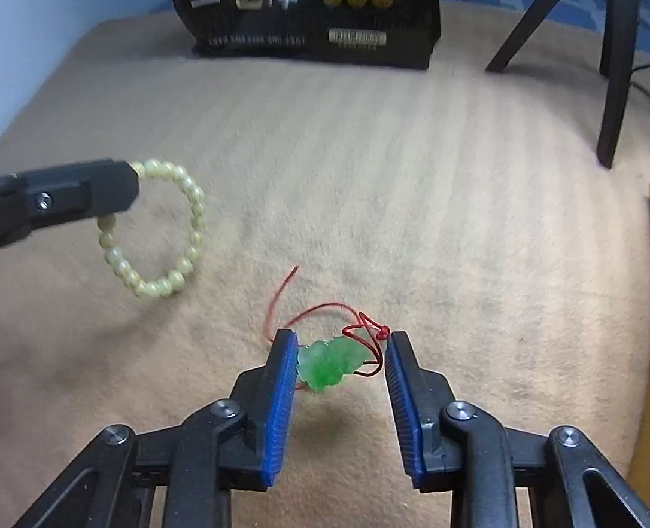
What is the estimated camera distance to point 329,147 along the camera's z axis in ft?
0.72

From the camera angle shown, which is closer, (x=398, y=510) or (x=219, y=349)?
(x=398, y=510)

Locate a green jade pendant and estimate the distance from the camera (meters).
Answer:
(330, 364), 0.123 meters

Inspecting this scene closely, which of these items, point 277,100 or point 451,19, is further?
point 451,19

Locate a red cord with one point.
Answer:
[309,313]

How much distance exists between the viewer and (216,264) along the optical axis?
0.616 ft

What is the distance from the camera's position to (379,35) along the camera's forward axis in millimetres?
239

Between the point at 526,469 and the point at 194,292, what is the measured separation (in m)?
0.17

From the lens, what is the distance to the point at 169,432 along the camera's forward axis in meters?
0.08

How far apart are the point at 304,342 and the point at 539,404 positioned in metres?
0.11

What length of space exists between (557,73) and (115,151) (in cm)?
37.7

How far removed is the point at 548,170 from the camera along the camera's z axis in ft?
0.62

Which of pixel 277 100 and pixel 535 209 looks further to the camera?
pixel 277 100

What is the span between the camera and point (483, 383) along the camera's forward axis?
13.9 cm

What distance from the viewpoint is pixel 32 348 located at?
0.18 meters

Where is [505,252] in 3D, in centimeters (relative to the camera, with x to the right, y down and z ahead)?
(8.9, -0.5, 16.7)

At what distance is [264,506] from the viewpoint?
127 millimetres

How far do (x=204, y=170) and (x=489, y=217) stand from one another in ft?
0.57

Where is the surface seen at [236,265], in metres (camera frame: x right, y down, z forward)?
(-0.045, 0.001, 0.186)
